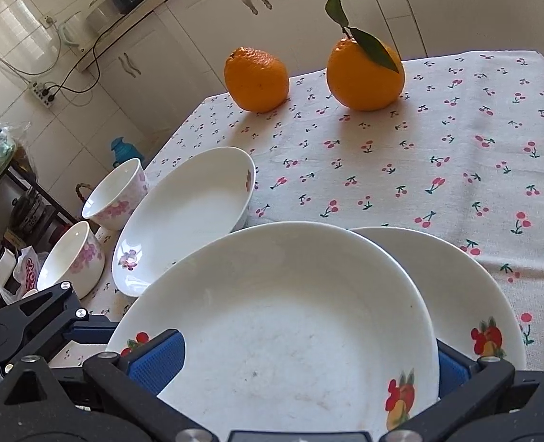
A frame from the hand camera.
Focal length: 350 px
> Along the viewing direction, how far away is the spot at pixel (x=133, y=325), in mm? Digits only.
182
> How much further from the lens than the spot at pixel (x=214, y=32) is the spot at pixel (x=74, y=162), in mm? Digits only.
548
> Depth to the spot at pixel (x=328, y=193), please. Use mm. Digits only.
300
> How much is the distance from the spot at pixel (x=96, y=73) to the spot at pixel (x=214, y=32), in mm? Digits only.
928
